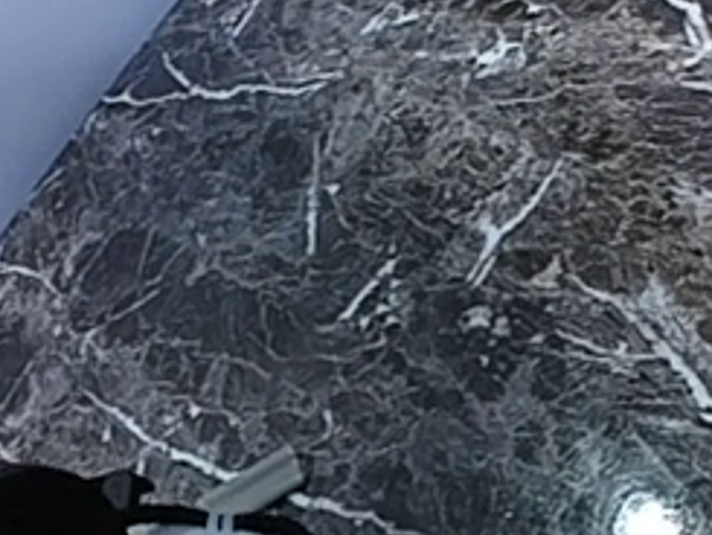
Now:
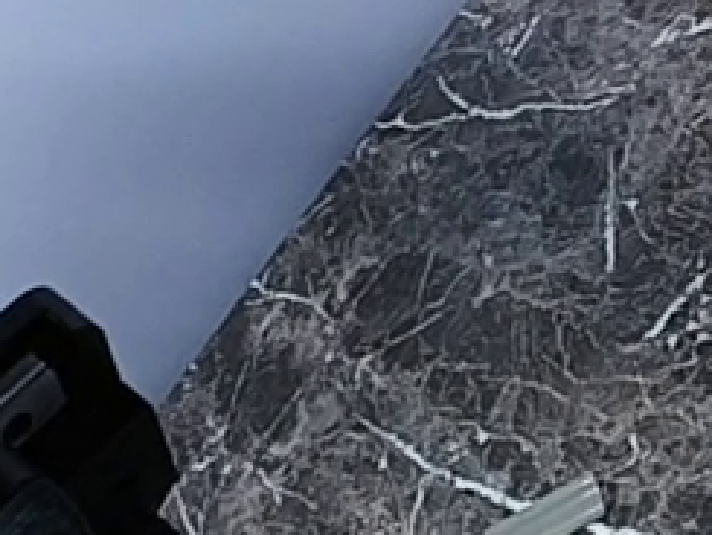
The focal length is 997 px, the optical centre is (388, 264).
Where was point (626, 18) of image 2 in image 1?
[340, 4]
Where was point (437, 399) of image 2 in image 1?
[154, 374]
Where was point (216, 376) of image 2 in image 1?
out of view
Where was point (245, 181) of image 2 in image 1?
out of view
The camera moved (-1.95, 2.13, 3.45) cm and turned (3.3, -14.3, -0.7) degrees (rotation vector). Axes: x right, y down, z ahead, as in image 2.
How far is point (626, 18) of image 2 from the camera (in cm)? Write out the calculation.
In image 1: (340, 4)
Lens distortion: too large to triangulate
Depth ~ 60.6 cm
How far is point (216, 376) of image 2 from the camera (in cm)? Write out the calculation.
In image 1: out of view, so can't triangulate
Depth ~ 75.2 cm
